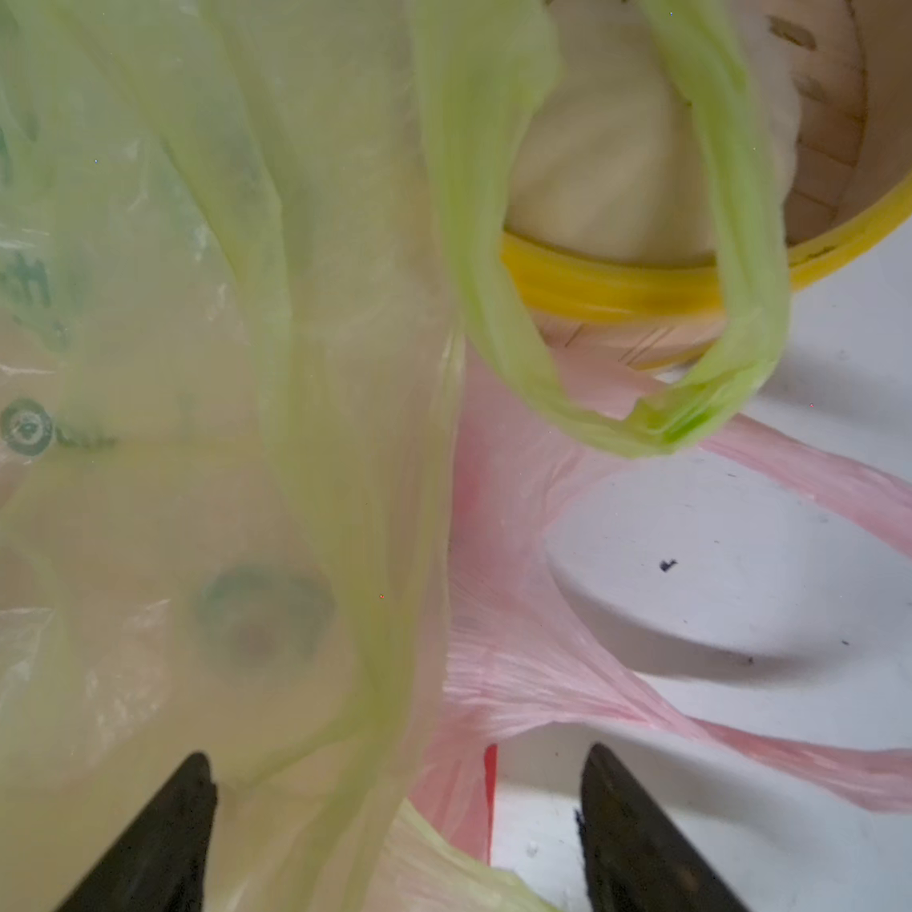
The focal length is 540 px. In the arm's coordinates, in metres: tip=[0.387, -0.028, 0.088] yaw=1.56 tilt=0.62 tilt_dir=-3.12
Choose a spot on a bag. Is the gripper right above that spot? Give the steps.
Bag: pixel (531, 672)
Where the gripper would land: (392, 679)
Error right in the picture ~ 0.039 m
Error up in the picture ~ 0.004 m
Picture right, in the arm's axes = (cos(yaw), sin(yaw)) = (cos(1.56), sin(1.56)) = (0.011, 1.000)
Picture up, in the arm's axes = (-sin(yaw), cos(yaw)) = (-1.000, 0.011)
Move = error right * picture right + error up * picture up = 0.039 * (0.011, 1.000) + 0.004 * (-1.000, 0.011) = (-0.004, 0.039) m
New position = tip + move = (0.387, -0.028) + (-0.004, 0.039) = (0.383, 0.011) m
Distance to move = sqrt((-0.004)**2 + 0.039**2) = 0.039 m
Lined up (within 0.02 m)? 0.039 >= 0.02, so no
